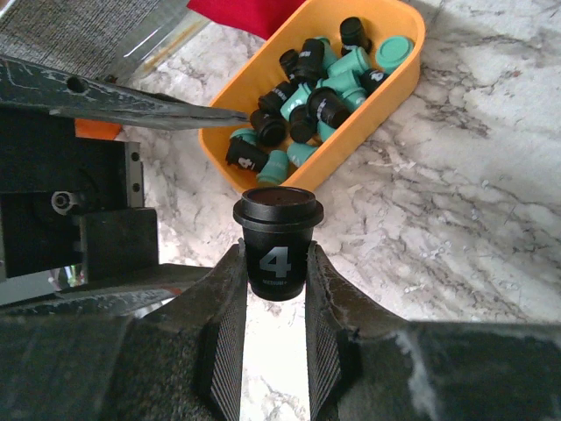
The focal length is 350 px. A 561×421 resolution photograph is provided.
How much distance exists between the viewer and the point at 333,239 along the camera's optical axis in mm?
355

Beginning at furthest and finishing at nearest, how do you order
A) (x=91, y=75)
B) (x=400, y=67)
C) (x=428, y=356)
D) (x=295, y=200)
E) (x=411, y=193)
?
(x=91, y=75) → (x=411, y=193) → (x=400, y=67) → (x=295, y=200) → (x=428, y=356)

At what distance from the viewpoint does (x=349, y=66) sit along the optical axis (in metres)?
0.376

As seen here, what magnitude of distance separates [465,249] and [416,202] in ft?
0.199

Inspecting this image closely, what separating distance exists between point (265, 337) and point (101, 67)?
60.0 centimetres

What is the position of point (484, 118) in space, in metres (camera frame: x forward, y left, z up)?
(0.325, -0.192, 0.089)

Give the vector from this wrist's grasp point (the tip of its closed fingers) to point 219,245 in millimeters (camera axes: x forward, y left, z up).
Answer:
(270, 71, -22)

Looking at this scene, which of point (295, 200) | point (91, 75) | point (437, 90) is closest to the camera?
point (295, 200)

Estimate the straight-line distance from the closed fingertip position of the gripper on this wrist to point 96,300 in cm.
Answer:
9.0

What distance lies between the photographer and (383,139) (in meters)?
0.366

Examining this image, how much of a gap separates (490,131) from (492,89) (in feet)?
0.151

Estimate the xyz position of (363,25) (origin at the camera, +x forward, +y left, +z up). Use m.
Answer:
(0.396, -0.094, 0.216)

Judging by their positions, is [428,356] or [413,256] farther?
[413,256]

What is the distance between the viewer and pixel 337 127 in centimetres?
34.6

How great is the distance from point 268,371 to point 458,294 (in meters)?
0.193

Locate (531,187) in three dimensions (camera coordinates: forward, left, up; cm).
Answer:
(28.9, -21.1, 2.1)

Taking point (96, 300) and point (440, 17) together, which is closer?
point (96, 300)

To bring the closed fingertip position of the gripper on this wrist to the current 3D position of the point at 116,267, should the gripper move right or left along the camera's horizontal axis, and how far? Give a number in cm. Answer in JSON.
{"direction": "left", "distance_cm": 9.3}

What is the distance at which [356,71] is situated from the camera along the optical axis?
14.61 inches

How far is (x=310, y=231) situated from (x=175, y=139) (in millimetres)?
435

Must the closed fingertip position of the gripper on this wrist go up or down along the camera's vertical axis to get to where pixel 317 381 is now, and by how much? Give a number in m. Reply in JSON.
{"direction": "down", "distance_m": 0.025}

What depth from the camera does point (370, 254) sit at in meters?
0.333

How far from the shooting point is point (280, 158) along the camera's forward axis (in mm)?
383

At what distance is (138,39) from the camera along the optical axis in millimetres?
624

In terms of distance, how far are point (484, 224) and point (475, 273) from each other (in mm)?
44

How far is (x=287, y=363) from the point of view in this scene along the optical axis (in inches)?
13.19

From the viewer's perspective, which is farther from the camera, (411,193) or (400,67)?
(411,193)
